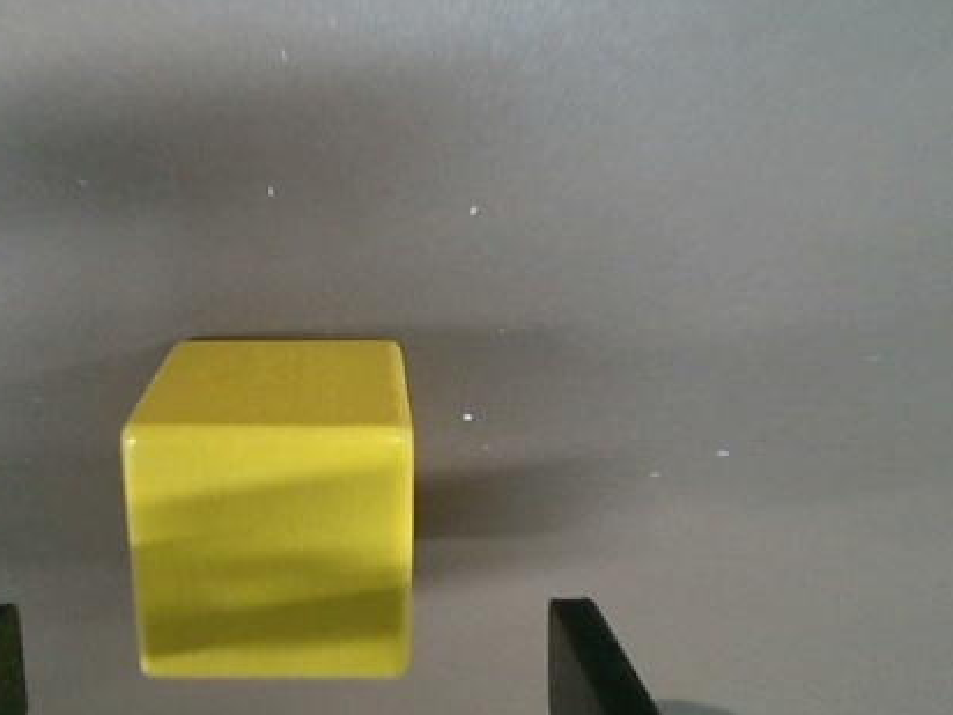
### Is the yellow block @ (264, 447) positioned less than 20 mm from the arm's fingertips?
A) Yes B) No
B

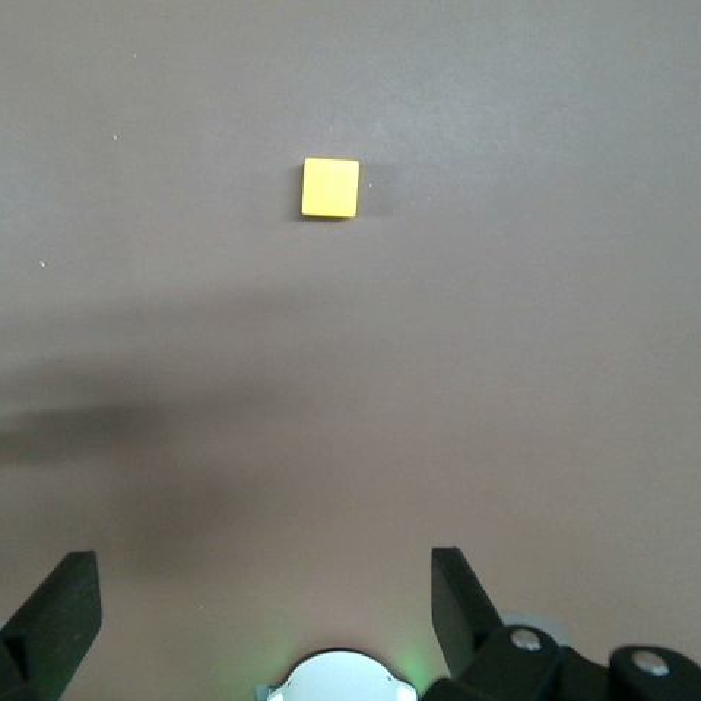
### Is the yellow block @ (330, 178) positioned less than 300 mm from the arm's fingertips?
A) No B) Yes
A

